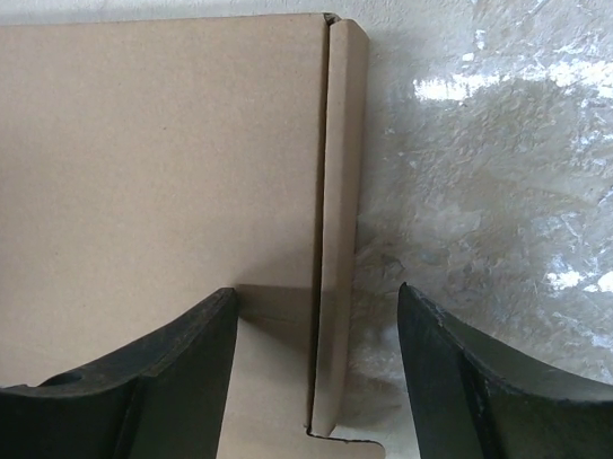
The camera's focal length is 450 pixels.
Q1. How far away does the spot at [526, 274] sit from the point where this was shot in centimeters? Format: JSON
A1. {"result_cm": 14.0}

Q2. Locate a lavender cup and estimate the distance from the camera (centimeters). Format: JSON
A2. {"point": null, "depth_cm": null}

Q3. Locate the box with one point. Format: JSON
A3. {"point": [142, 166]}

